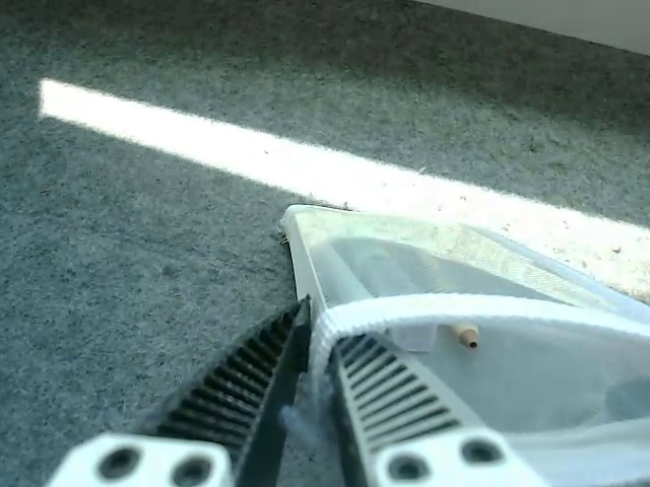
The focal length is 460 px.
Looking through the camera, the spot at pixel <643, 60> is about 0.41 metres away.
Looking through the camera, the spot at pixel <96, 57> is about 0.36 metres away.
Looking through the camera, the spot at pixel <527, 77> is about 0.39 metres away.
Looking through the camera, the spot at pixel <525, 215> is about 0.33 metres away.
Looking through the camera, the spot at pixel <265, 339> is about 0.12 metres away.
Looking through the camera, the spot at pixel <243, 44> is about 0.38 metres away.
